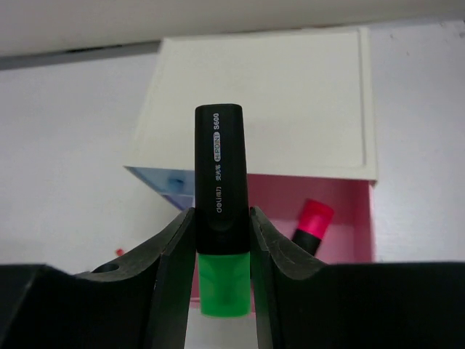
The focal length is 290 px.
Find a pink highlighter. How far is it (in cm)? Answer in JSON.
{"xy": [312, 222], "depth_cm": 27.9}
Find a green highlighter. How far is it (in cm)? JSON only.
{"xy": [219, 161], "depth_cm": 13.9}
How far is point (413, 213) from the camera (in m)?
0.361
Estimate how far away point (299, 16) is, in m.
0.523
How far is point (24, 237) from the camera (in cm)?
45.3
